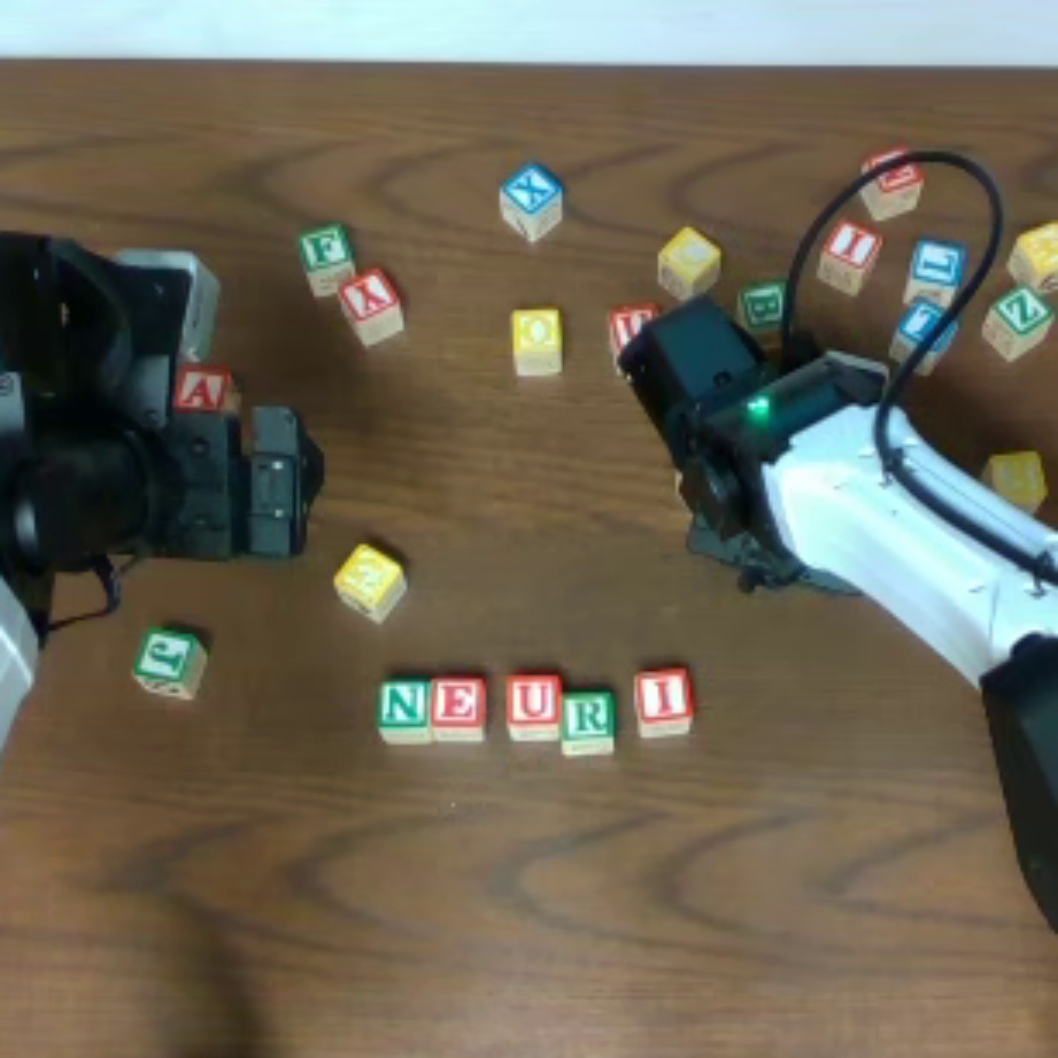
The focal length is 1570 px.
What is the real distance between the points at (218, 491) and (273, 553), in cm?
3.8
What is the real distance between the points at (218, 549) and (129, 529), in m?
0.042
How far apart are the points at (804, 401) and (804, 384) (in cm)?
1.4
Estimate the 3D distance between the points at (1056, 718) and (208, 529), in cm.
36.5
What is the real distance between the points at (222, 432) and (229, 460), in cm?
1.2
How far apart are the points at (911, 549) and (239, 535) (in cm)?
29.0
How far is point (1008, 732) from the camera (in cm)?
52.2
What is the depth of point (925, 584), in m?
0.589
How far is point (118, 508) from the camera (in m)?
0.630
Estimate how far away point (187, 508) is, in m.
0.676
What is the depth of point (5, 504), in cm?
50.7
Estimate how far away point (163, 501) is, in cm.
66.5
